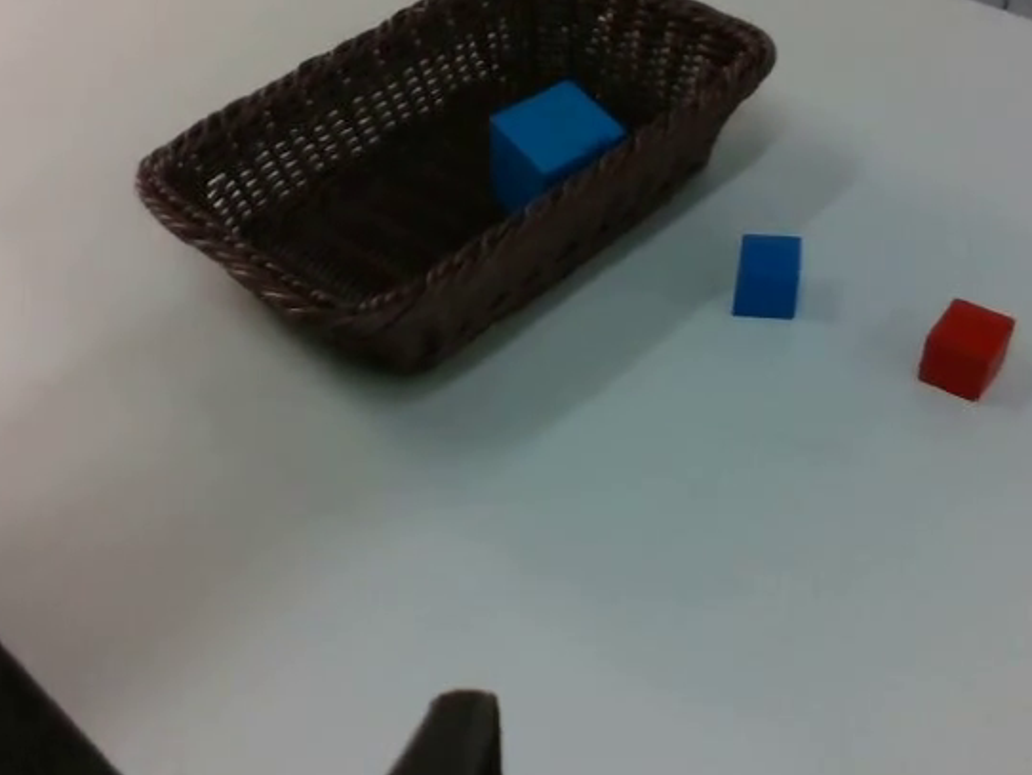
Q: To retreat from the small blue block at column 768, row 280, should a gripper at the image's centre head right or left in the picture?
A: left
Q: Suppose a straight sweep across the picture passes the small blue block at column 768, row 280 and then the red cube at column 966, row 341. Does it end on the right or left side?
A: right
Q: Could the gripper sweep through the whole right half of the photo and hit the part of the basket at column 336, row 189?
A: no
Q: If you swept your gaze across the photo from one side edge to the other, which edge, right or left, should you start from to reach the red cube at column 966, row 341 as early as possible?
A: right
